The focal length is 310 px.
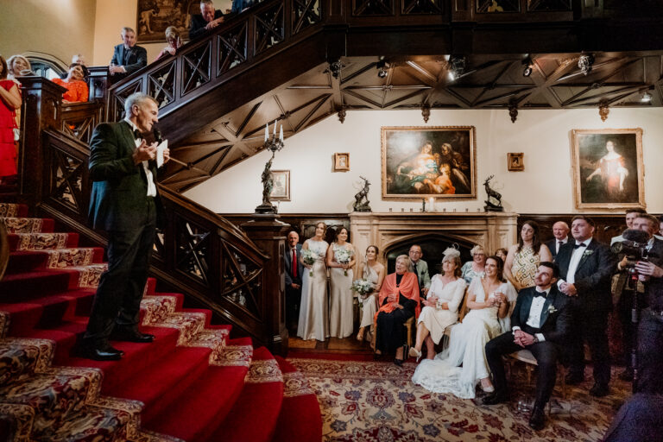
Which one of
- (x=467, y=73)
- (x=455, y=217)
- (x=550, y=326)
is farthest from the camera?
(x=455, y=217)

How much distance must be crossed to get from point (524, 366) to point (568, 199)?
4.40 metres

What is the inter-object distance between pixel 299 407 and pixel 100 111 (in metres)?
4.62

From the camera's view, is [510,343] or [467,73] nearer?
[510,343]

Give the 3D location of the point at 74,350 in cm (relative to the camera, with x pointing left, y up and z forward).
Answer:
(157, -79, 191)

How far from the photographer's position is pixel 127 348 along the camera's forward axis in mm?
2033

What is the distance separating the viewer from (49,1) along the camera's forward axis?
630cm

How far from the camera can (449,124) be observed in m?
6.88

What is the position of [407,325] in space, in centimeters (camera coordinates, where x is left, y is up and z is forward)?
(-100, -138, 410)

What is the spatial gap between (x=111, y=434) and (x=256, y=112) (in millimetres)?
4632

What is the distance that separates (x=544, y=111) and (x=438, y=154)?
7.98 ft

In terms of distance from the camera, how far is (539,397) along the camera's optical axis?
8.70ft

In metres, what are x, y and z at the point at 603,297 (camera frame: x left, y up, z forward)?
(-2.85, -0.80, 3.28)

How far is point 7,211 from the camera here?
289cm

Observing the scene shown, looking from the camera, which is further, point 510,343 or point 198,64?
point 198,64

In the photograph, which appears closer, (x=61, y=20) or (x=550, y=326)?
(x=550, y=326)

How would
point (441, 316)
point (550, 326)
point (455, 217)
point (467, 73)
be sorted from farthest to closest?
point (455, 217) → point (467, 73) → point (441, 316) → point (550, 326)

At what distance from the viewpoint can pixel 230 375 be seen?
2432 millimetres

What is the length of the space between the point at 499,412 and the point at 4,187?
530 centimetres

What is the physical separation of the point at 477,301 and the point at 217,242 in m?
3.07

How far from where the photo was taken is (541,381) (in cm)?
269

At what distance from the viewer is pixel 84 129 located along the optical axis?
13.7 feet

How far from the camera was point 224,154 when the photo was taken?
6.33 meters
